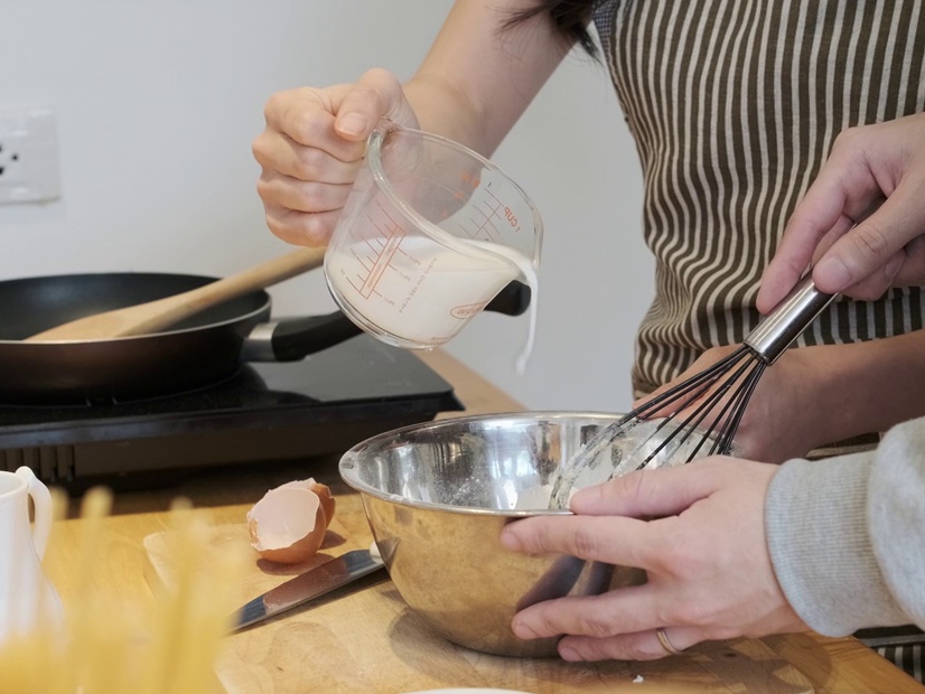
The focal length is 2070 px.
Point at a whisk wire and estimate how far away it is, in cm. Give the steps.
Pixel: (709, 399)
Edge pixels: (551, 505), (838, 296)
Apparent size = sqrt((838 - 551)^2 + (505 - 296)^2) = 355 px
Physical size ≈ 20.4 cm
Depth = focal length * physical size / apparent size = 2070 * 20.4 / 355 = 119.0 cm
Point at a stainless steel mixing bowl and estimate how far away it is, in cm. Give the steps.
Pixel: (467, 519)
Edge pixels: (418, 424), (553, 654)
Apparent size = sqrt((553 - 418)^2 + (654 - 424)^2) = 267 px
Physical size ≈ 14.2 cm
Depth = focal length * physical size / apparent size = 2070 * 14.2 / 267 = 110.1 cm
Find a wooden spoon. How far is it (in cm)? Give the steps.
Pixel: (180, 302)
Edge pixels: (25, 340), (320, 256)
Apparent size = sqrt((320 - 25)^2 + (340 - 256)^2) = 307 px
Physical size ≈ 21.6 cm
Depth = focal length * physical size / apparent size = 2070 * 21.6 / 307 = 145.6 cm
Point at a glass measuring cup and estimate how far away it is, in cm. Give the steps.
Pixel: (427, 238)
Edge pixels: (364, 327), (484, 158)
Apparent size = sqrt((484 - 364)^2 + (327 - 158)^2) = 207 px
Physical size ≈ 11.9 cm
Depth = focal length * physical size / apparent size = 2070 * 11.9 / 207 = 119.0 cm
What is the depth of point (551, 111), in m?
1.945
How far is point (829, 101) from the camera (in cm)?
137.2
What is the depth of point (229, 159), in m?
1.796
